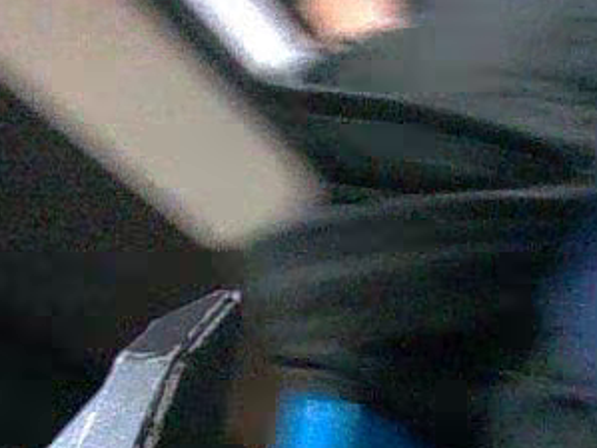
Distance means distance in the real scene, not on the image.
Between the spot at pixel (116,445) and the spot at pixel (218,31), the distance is 950 mm.
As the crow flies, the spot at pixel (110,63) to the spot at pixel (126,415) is 872 mm.
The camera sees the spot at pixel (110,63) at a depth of 912 mm.
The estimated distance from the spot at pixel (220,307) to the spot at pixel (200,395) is 16 mm.
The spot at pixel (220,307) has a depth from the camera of 108 mm.
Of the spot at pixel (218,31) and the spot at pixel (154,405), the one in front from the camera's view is the spot at pixel (154,405).
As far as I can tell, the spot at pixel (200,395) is 95 mm from the camera.
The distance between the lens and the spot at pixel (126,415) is 83 mm.
